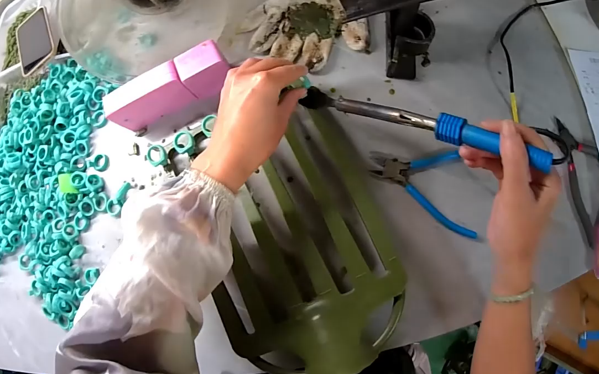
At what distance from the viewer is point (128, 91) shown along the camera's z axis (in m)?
0.365

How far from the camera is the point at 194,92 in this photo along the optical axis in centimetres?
41.7

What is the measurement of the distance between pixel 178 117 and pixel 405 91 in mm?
296

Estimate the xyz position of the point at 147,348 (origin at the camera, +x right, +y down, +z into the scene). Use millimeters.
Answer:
(-128, 141, 249)

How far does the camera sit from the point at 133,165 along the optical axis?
0.429 metres

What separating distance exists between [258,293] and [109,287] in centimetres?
16.1

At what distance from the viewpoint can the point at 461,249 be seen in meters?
0.364

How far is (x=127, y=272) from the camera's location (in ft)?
0.817

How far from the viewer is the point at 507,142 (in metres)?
0.231

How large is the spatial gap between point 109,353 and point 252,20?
43.5 cm

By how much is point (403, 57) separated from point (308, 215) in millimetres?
237

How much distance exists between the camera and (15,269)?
0.432 meters

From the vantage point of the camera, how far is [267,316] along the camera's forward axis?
1.111ft

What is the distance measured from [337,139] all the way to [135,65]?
0.288m

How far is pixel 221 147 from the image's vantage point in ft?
0.961

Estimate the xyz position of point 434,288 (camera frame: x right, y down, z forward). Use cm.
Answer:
(15.9, 11.5, 36.1)

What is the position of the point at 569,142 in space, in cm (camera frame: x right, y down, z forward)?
(39.3, -6.6, 37.4)
